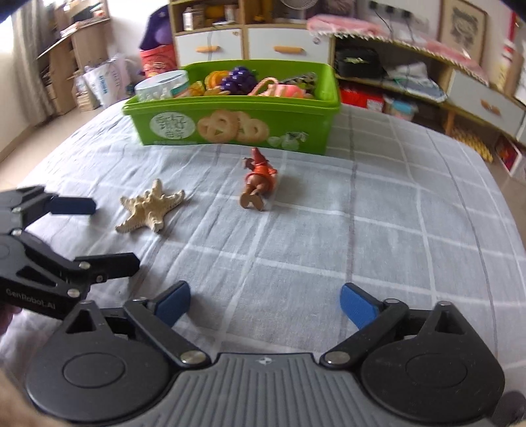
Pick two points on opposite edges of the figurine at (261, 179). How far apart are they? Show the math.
Real span ≈ 2.7 cm
Endpoints: (245, 177), (276, 181)
Apparent span = √((276 - 245)² + (181 - 177)²) = 31 px
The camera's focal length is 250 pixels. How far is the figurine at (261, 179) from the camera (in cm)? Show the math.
Distance = focal length × real span / apparent span = 250 × 2.7 / 31 = 21.8 cm
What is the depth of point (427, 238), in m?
0.180
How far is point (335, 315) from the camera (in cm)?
14.4
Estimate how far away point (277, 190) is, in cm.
21.8
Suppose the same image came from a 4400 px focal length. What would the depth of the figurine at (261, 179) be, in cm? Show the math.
Distance = focal length × real span / apparent span = 4400 × 2.7 / 31 = 383.2 cm
